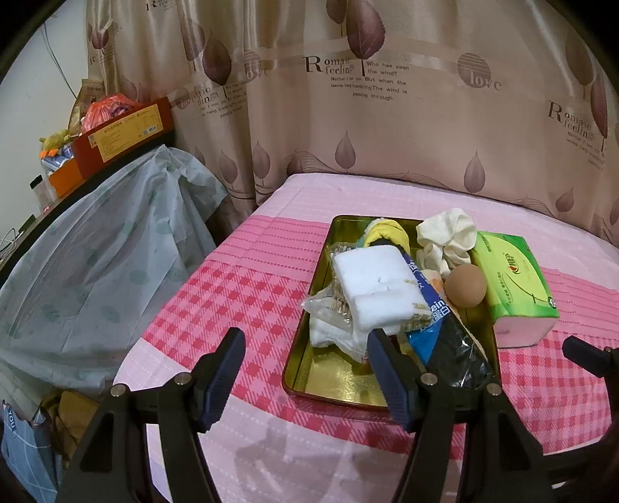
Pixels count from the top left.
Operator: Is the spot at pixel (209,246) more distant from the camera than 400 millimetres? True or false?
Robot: true
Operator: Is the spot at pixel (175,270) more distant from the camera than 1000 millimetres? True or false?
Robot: false
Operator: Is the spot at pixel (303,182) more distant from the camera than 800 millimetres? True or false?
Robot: false
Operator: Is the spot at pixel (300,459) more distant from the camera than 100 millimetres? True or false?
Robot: true
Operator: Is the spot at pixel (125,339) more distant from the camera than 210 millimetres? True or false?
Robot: true
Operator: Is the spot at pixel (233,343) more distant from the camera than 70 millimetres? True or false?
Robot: true
